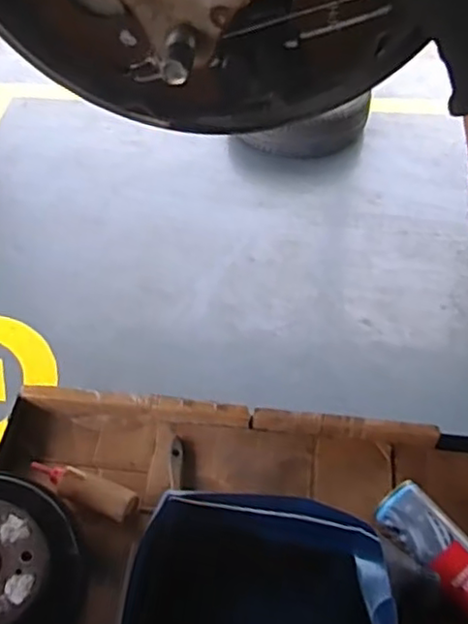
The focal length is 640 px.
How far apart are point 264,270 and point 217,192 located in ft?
1.671

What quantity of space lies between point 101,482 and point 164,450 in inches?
4.08

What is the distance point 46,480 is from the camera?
0.861m

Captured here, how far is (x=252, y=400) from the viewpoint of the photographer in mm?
1966

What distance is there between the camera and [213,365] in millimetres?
2058

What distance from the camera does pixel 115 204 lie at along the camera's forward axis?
2603mm

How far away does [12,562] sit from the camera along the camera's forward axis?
0.722 metres

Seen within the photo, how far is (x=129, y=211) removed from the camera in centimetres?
256.4

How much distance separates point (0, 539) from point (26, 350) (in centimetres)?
142.7

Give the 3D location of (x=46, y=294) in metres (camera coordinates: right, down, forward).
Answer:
(-0.683, -0.064, 2.313)

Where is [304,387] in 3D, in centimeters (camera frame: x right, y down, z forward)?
(21.4, 23.0, 194.5)

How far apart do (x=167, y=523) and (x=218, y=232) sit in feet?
5.718

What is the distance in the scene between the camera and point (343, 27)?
0.953ft

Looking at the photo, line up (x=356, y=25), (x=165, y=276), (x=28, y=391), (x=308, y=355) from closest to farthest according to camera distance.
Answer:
(x=356, y=25) → (x=28, y=391) → (x=308, y=355) → (x=165, y=276)

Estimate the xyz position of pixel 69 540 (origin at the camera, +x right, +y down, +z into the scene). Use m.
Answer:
(-0.200, 0.277, 0.757)

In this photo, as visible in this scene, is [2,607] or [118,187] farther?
[118,187]

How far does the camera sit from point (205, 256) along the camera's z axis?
7.751ft

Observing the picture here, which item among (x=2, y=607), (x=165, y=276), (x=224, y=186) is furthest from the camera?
(x=224, y=186)

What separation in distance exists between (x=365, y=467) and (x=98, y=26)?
72.5 cm

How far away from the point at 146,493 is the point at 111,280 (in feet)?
5.045

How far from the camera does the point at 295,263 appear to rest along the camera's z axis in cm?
231.6

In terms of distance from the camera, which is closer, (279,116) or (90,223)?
(279,116)

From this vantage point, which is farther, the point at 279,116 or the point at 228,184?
the point at 228,184
